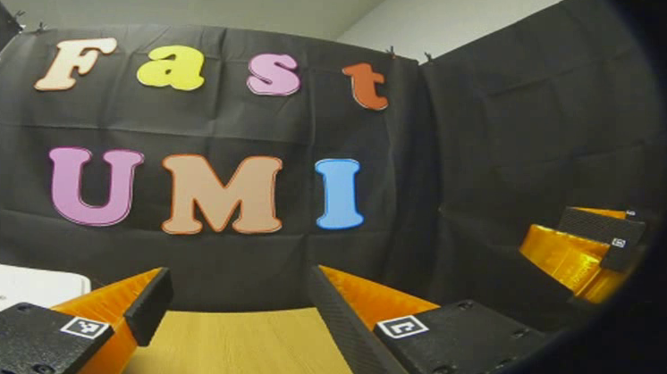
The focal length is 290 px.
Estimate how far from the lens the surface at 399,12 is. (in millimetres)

1763 millimetres

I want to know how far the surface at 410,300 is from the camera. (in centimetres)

12.4 centimetres

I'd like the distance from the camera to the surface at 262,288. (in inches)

31.3 inches

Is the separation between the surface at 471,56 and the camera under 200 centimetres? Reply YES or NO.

YES

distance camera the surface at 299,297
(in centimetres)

83.6 centimetres

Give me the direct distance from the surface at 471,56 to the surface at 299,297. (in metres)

1.160 metres

